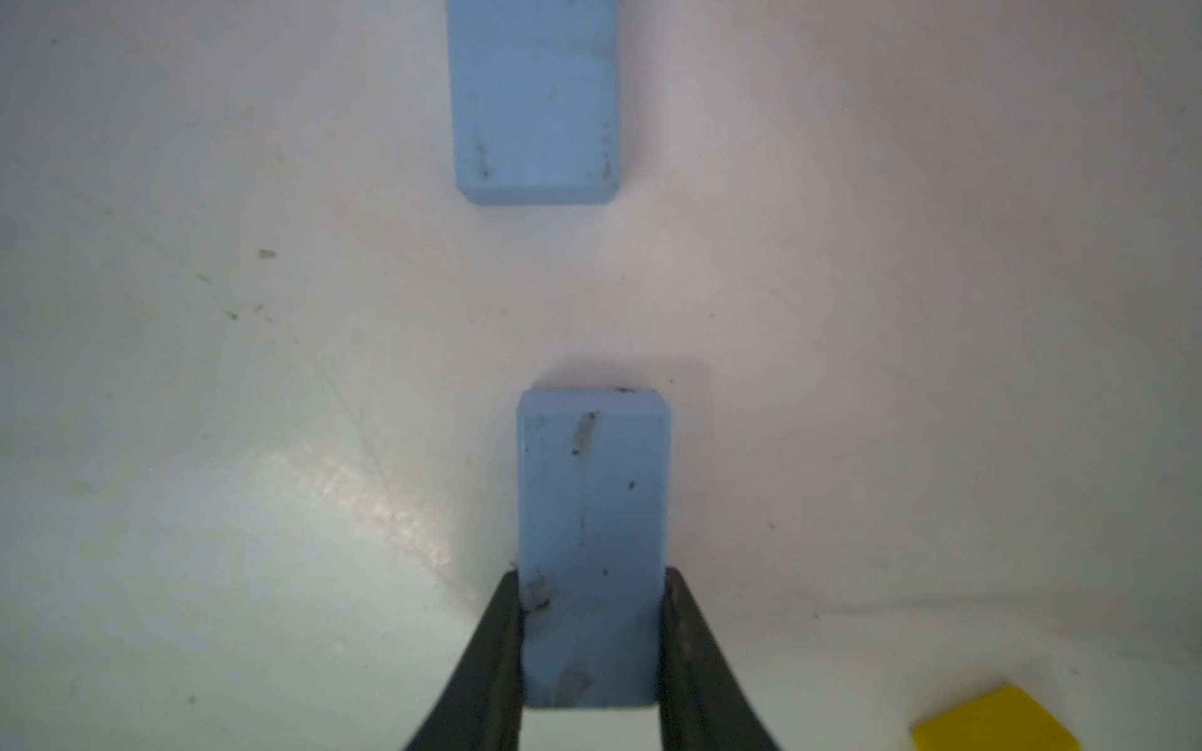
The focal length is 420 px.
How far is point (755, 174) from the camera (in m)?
0.088
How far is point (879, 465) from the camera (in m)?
0.100
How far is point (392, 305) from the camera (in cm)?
8.7
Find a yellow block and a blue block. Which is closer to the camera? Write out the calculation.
Yellow block: at (1003, 721), depth ~ 10.5 cm
Blue block: at (532, 51), depth ~ 7.0 cm
Depths: 7.0 < 10.5
Closer to the camera: blue block
